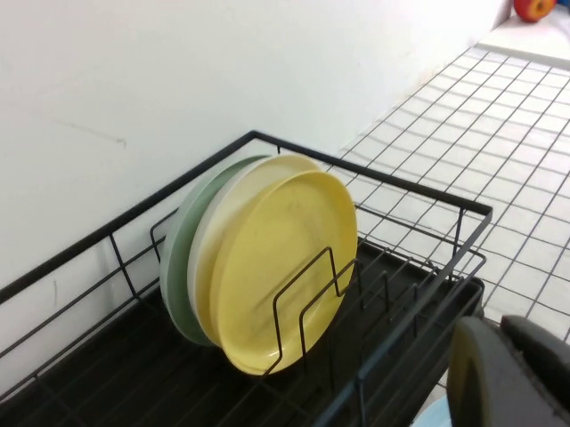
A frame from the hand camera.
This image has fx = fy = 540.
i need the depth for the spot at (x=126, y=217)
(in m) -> 0.517 metres
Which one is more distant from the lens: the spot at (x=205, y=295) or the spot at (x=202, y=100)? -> The spot at (x=202, y=100)
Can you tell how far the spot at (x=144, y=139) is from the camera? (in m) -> 0.506 metres
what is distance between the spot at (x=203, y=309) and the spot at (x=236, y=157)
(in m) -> 0.231 metres
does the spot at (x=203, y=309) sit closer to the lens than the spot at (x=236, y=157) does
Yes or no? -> Yes
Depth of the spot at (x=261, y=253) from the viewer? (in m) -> 0.442 metres
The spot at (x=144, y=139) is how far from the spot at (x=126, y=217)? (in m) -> 0.077 metres
